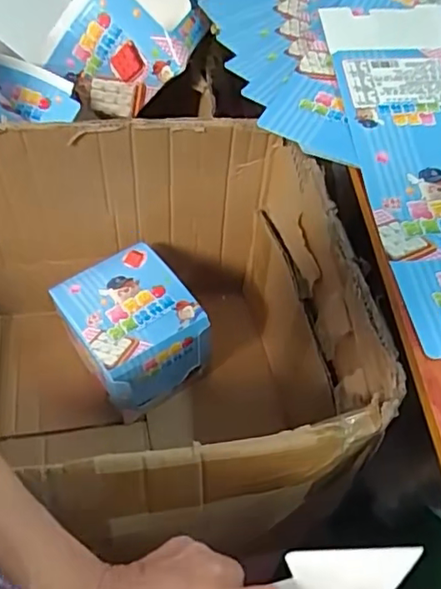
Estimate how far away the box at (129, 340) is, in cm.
79.6
